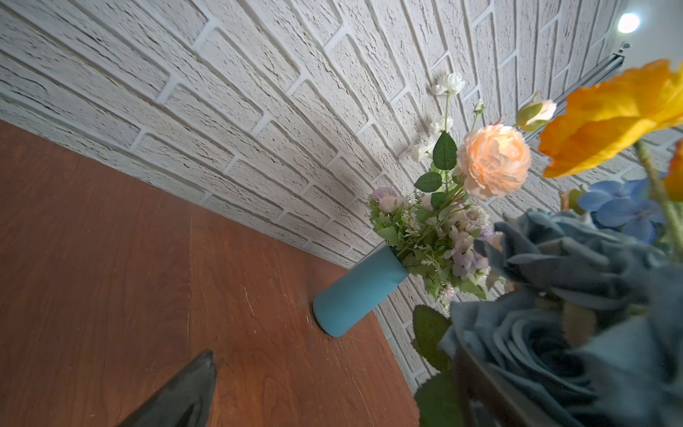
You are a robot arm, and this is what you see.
Suppose the camera were aimed squarely at the blue vase. Which way, right or left, should it pan to center the cream-peach flower seen at (494, 154)?
A) right
B) left
Answer: A
If both were the same real size, which would look smaller in the photo: the leaf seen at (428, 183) or the cream-peach flower seen at (494, 154)?
A) the cream-peach flower
B) the leaf
Answer: B
Sorting by position in the frame with the highest in the image listed first, which of the blue vase or the cream-peach flower seen at (494, 154) comes first?
A) the cream-peach flower
B) the blue vase
Answer: A
Horizontally speaking, is the cream-peach flower seen at (494, 154) between the blue vase and the right edge of the image?
A) no
B) yes
Answer: B
Adding atmospheric haze in post, where far objects fade toward gray, which of the cream-peach flower seen at (494, 154) or the blue vase would keep more of its original color?
A) the cream-peach flower
B) the blue vase
Answer: A
